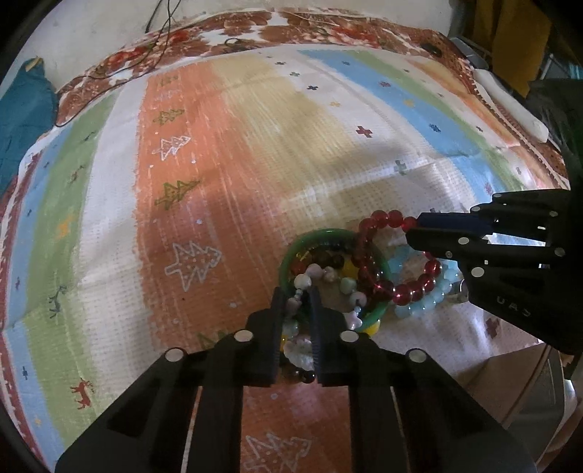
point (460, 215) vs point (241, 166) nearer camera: point (460, 215)
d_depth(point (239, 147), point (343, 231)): 4.1cm
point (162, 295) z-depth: 12.5cm
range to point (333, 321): 8.7cm
